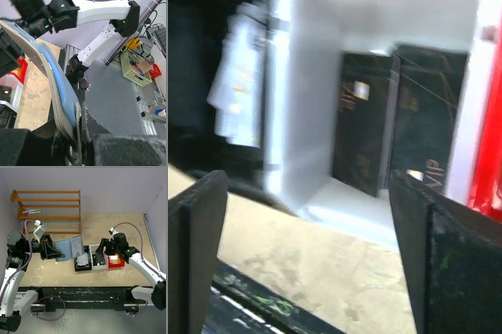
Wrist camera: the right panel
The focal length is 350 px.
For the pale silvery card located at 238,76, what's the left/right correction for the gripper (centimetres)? That's 6.1 centimetres to the left.
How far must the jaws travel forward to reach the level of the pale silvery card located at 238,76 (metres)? 0.151 metres in the pointing direction.
